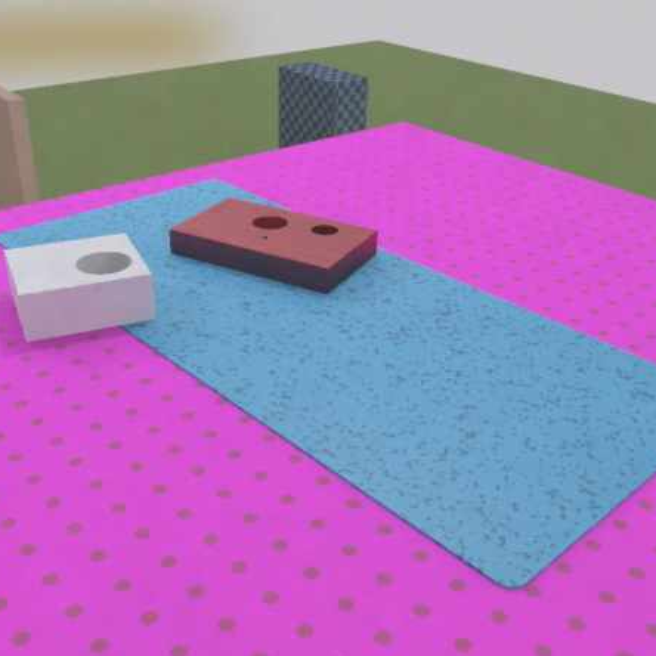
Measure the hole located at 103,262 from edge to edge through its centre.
3.7 cm

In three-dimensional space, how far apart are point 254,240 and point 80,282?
14.8 cm

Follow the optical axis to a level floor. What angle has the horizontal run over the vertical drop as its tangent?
61 deg

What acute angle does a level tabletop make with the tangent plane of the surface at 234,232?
0 deg

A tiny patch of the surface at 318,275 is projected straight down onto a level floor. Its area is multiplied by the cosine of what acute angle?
89 deg

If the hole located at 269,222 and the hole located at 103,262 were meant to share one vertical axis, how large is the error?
15.2 cm

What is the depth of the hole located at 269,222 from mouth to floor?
0.8 cm

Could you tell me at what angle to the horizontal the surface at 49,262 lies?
0 deg

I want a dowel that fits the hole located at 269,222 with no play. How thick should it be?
2.8 cm

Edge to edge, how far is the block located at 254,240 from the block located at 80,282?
4.7 cm

